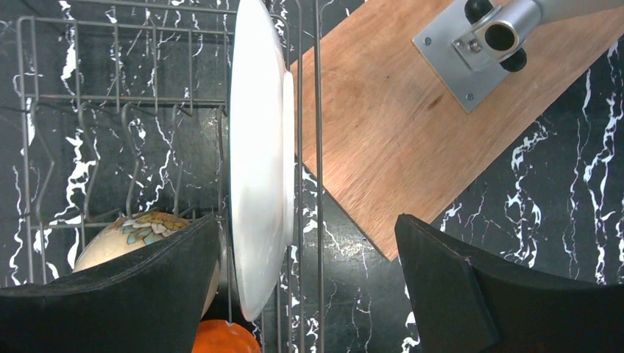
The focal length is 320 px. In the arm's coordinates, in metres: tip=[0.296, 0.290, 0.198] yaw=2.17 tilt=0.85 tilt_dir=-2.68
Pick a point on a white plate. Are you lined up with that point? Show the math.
White plate: at (263, 90)
Going straight down, the gripper lands at: (281, 192)
Offset right in the picture ≈ -0.020 m
Offset up in the picture ≈ 0.057 m
Picture right, in the arm's axes = (cos(yaw), sin(yaw)) = (cos(2.17), sin(2.17)) = (-0.564, 0.826)
Picture up, in the arm's axes = (-sin(yaw), cos(yaw)) = (-0.826, -0.564)
Move = offset right · picture right + offset up · picture up = -0.020 · (-0.564, 0.826) + 0.057 · (-0.826, -0.564) = (-0.036, -0.049) m
Goal = tip + move = (0.296, 0.290) + (-0.036, -0.049) = (0.260, 0.241) m
Length of the move = √((-0.036)² + (-0.049)²) = 0.061 m
Lined up (within 0.02 m)? 0.061 ≥ 0.02, so no
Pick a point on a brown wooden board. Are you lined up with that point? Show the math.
Brown wooden board: at (410, 148)
Going straight down, the gripper lands at: (281, 192)
Offset right in the picture ≈ 0.135 m
Offset up in the picture ≈ 0.045 m
Picture right, in the arm's axes = (cos(yaw), sin(yaw)) = (cos(2.17), sin(2.17)) = (-0.564, 0.826)
Picture up, in the arm's axes = (-sin(yaw), cos(yaw)) = (-0.826, -0.564)
Move = offset right · picture right + offset up · picture up = 0.135 · (-0.564, 0.826) + 0.045 · (-0.826, -0.564) = (-0.113, 0.086) m
Goal = tip + move = (0.296, 0.290) + (-0.113, 0.086) = (0.183, 0.376) m
Length of the move = √((-0.113)² + 0.086²) = 0.142 m
Lined up (within 0.02 m)? 0.142 ≥ 0.02, so no
